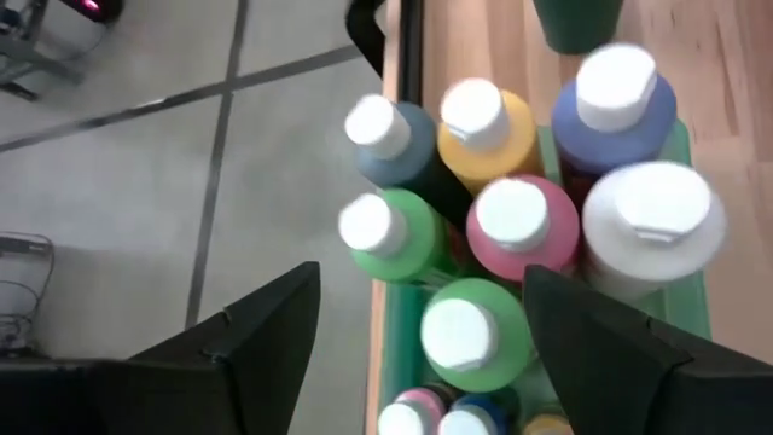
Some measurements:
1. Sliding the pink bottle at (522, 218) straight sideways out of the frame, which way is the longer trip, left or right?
left
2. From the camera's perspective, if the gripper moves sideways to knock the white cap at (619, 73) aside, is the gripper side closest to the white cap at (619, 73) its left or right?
right
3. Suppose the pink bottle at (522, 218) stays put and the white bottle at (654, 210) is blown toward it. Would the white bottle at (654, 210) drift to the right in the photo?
no
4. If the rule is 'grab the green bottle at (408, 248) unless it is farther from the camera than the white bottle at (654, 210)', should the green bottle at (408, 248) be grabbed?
no
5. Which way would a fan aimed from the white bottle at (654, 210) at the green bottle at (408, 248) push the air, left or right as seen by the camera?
left
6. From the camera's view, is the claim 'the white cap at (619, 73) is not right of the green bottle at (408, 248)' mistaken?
yes
